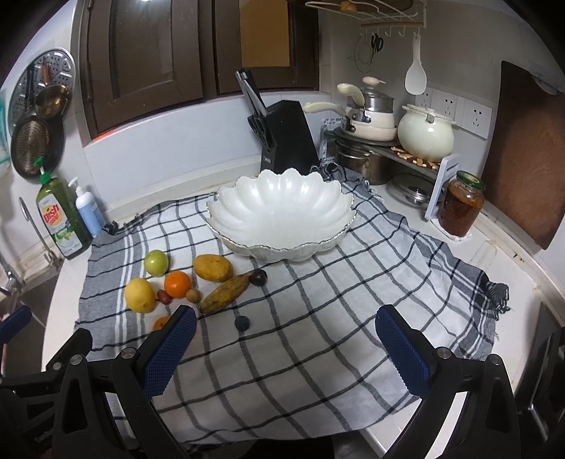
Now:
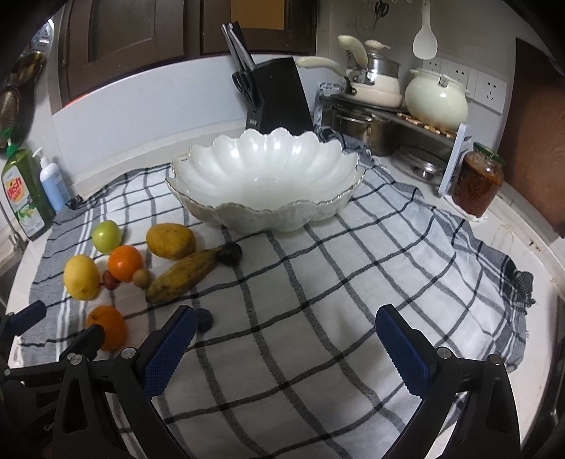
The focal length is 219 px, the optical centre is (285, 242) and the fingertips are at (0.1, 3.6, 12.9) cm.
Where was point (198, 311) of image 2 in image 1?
[239, 317]
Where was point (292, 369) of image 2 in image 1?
[303, 353]
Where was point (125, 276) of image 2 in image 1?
[179, 294]
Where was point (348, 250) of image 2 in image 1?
[343, 272]
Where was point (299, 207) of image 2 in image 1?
[307, 246]
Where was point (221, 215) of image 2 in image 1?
[253, 252]
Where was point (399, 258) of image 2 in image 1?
[382, 278]
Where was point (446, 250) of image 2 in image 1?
[422, 269]
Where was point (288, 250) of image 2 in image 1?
[299, 273]
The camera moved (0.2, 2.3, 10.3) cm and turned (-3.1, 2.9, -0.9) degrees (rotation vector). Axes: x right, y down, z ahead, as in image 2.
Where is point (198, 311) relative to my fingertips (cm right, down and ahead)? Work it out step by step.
Same point in image 1: (239, 317)
Lens distortion: too large to triangulate
Depth by eye ≈ 18.4 cm
Right of the camera ≈ -8.1 cm
Down from the camera ≈ 6.4 cm
Offset = (right, down, depth) − fingertips = (-8.1, 6.4, 18.4) − (0.1, 3.6, 12.9) = (-8.2, 2.8, 5.5) cm
Would closing now pinch that exact spot? no
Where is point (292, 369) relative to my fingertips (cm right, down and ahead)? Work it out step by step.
Same point in image 1: (303, 353)
Lens distortion: large, but it mostly cancels out here
Corrected for the turn = (303, 353) rotated by (3.1, -2.9, 0.9) degrees = (290, 338)
Shift in y = 338 − 369 = -31 px
Pixels from centre = 338 − 242 = 96 px
Depth = (focal length × move down − pixels from centre × move ahead) ÷ shift = (219 × 2.3 − 96 × 10.3) ÷ (-31) = (503.7 − 988.8) ÷ (-31) = -485.1 ÷ (-31) = 15.6 cm
Right of the camera ≈ 0.6 cm
Down from the camera ≈ 10.3 cm
Offset = (right, down, depth) − fingertips = (0.6, 10.3, 15.6) − (0.1, 3.6, 12.9) = (0.5, 6.7, 2.7) cm
Would closing now pinch that exact spot? no
